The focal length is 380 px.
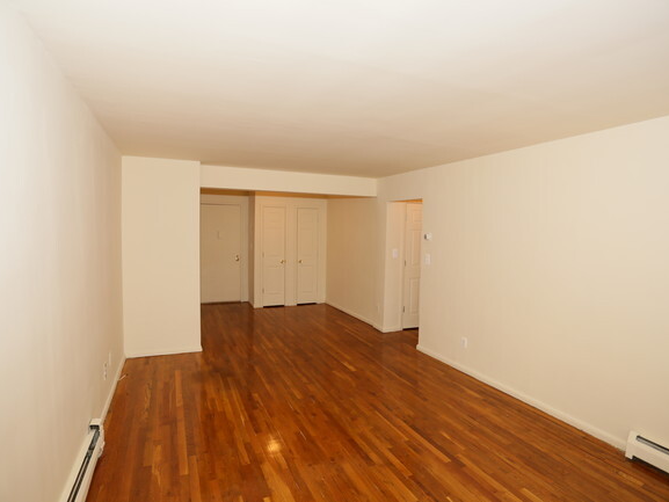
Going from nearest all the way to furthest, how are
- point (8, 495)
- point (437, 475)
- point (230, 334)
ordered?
point (8, 495) → point (437, 475) → point (230, 334)

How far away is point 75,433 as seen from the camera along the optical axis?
2352 mm

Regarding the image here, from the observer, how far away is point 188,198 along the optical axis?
15.7ft

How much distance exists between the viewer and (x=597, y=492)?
7.83ft

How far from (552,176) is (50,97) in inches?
146

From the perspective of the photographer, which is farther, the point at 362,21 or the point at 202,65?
the point at 202,65

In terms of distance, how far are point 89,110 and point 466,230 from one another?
3772mm

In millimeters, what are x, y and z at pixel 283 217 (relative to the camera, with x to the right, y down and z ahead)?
(-1074, -710, 7967)

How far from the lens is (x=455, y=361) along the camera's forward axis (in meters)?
4.55

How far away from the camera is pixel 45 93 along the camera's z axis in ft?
6.08

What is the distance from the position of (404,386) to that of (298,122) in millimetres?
2844

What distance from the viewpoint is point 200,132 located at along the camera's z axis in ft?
10.7

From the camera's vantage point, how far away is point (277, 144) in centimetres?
365

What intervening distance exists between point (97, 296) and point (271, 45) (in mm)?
2556

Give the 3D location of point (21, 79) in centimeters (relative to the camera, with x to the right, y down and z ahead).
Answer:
(-129, -71, 156)

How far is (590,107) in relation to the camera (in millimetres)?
2429

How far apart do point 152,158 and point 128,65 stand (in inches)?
114

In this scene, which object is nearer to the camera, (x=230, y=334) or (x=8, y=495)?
(x=8, y=495)

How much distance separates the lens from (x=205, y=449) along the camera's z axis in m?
2.80

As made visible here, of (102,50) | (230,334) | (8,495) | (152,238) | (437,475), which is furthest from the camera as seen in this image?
(230,334)

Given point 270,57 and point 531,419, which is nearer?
point 270,57

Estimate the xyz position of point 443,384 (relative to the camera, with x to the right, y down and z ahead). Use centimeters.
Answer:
(118, 144, 406)

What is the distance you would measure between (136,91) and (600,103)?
9.46 feet
